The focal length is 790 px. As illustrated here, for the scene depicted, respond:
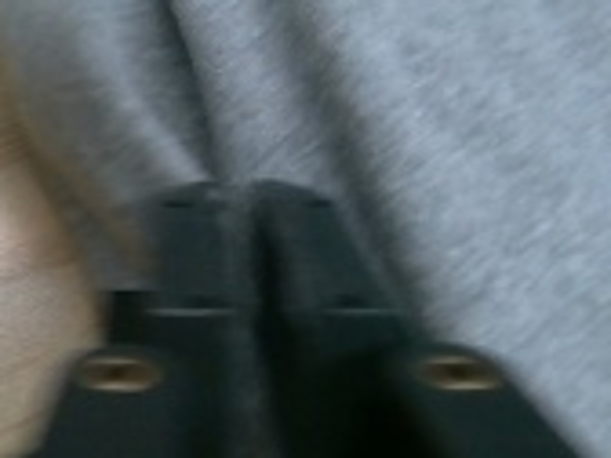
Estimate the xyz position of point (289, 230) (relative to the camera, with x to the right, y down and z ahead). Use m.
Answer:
(-0.002, 0.000, 0.095)

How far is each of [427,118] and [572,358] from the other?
42 millimetres

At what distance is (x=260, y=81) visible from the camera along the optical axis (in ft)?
0.382

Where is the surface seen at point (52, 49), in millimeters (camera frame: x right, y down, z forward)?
(-35, -25, 106)

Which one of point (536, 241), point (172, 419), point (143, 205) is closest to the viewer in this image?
point (172, 419)

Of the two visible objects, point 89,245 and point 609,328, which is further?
point 609,328

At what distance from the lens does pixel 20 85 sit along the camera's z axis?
108 mm

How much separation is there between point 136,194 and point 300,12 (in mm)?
42

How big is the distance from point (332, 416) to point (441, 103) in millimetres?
70

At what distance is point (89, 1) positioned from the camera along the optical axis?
0.109m

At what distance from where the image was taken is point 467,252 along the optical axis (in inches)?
4.75

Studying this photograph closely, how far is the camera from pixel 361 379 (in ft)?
0.260

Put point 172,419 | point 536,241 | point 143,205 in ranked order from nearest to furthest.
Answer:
1. point 172,419
2. point 143,205
3. point 536,241

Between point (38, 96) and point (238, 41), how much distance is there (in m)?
0.031

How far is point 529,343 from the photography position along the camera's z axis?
123mm

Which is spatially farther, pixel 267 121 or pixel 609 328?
pixel 609 328

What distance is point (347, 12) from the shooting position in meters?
0.127

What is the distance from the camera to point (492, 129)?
14.4 cm

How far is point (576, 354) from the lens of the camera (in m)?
0.130

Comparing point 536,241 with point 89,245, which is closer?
point 89,245

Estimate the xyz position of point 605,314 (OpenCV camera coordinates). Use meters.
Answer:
(0.048, 0.014, 0.141)

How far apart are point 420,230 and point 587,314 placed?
0.039m
